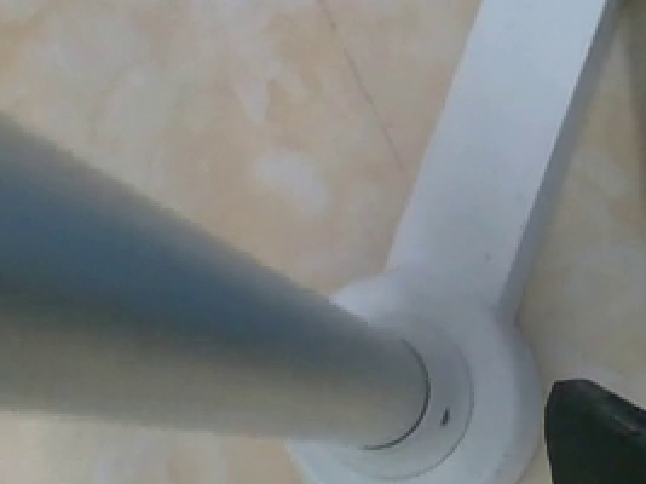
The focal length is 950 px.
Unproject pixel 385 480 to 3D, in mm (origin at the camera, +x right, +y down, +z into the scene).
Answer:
(14, 53, 209)

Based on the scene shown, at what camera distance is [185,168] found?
271 millimetres

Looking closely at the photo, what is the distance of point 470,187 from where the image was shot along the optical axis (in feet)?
0.76

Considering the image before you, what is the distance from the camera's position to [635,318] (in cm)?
22.2

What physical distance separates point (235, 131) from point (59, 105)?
0.06 m

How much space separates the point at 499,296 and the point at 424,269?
19mm

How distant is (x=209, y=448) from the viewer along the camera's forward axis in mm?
249

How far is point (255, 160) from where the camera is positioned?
263 millimetres

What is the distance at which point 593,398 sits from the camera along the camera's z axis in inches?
5.34

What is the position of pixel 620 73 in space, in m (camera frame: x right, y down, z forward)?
(0.073, -0.041, 0.236)

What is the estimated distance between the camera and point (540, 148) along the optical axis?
0.746 ft

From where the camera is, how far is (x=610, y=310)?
22.5 cm

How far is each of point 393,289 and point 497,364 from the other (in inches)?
1.14

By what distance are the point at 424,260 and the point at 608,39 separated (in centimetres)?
7.2

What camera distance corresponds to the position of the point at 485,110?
23.5cm

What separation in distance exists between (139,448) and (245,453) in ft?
0.10

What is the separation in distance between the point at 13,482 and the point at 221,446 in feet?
0.22

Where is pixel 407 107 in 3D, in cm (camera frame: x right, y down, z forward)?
(2.2, -3.5, 25.2)
